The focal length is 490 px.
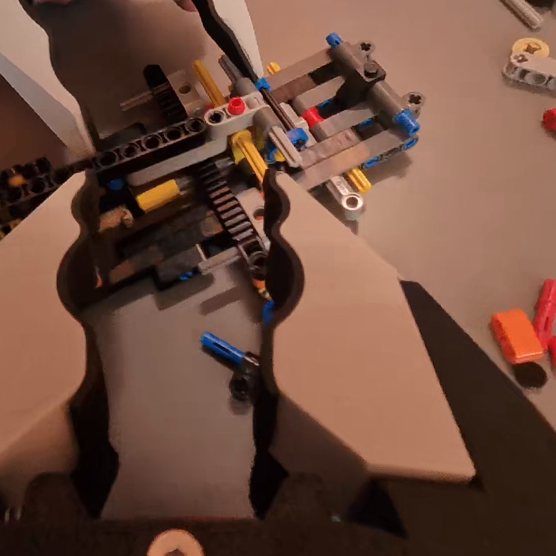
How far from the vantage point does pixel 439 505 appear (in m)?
0.067

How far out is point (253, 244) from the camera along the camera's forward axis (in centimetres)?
17.3

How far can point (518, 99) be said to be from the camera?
0.209m

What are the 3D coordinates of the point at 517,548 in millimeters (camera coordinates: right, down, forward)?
(25, 29, 65)

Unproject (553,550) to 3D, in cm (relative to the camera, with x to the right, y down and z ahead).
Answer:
(2.9, 2.9, 6.5)

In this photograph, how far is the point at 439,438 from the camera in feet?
0.244

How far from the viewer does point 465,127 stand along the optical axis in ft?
0.671

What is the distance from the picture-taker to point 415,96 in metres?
0.200

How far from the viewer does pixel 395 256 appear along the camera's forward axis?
18.8cm

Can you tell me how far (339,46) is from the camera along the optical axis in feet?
0.635

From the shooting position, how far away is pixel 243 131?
17.1cm
